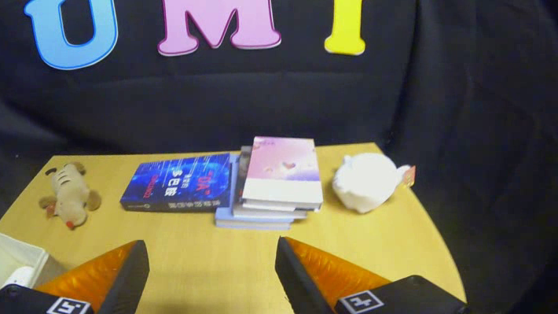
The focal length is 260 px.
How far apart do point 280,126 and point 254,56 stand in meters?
0.282

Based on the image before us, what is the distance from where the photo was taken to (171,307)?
1.151ft

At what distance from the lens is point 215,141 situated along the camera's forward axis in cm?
83.2

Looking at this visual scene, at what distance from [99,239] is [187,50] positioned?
0.613 meters

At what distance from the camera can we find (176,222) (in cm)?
52.6

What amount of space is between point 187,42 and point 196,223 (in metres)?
0.545

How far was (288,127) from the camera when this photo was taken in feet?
2.874

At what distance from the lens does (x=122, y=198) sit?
523mm

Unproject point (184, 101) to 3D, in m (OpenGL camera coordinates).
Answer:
(-0.281, 0.194, -0.722)

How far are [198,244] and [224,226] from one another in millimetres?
73

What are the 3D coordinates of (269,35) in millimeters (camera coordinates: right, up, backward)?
(-8, 394, -667)

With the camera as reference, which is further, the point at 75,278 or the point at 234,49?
the point at 234,49

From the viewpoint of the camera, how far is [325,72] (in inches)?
30.85

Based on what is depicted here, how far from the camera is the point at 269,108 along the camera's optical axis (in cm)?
81.2

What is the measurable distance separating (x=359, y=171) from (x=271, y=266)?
29.4cm

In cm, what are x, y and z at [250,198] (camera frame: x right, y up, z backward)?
(-5.3, -9.3, -49.3)

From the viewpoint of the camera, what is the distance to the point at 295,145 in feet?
2.225

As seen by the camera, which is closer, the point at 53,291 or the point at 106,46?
the point at 53,291

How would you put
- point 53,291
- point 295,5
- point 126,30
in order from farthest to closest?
point 295,5
point 126,30
point 53,291

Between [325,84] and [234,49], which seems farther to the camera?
[325,84]

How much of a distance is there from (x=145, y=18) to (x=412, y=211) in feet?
3.001

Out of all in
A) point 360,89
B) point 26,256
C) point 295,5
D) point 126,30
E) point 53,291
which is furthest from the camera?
point 360,89

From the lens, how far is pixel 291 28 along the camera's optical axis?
0.669 metres
